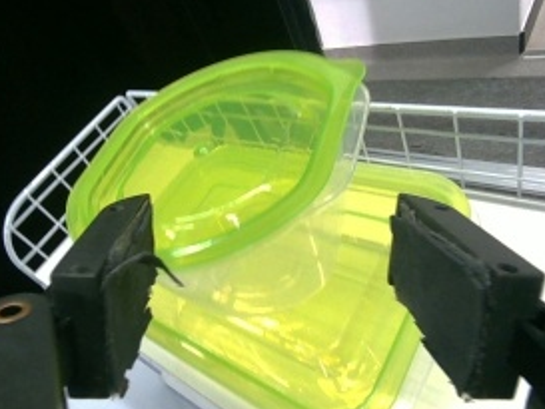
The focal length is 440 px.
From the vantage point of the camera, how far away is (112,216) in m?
0.098

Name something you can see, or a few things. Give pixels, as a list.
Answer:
- container [314,312]
- lid [214,162]

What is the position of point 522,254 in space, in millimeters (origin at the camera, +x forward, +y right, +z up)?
(198, 108, -22)

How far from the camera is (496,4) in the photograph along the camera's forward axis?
1.487 metres

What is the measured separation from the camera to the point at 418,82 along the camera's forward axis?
166.4cm

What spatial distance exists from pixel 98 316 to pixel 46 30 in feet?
4.196

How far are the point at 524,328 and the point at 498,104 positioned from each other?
5.133 feet

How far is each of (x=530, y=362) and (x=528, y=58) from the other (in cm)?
175.0

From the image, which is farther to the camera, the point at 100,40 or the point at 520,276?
the point at 100,40

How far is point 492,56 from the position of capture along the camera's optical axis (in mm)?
1602

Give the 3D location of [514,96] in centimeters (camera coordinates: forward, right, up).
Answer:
(144.8, 76.8, 34.6)

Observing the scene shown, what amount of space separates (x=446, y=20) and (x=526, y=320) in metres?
1.777

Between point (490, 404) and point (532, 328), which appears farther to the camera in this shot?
point (490, 404)

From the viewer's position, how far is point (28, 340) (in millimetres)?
62

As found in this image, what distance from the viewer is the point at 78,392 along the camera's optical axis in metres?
0.076

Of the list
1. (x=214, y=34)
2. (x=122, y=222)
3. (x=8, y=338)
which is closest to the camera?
(x=8, y=338)

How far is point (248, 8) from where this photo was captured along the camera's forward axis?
4.569 ft

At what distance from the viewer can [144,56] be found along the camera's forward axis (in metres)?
1.375
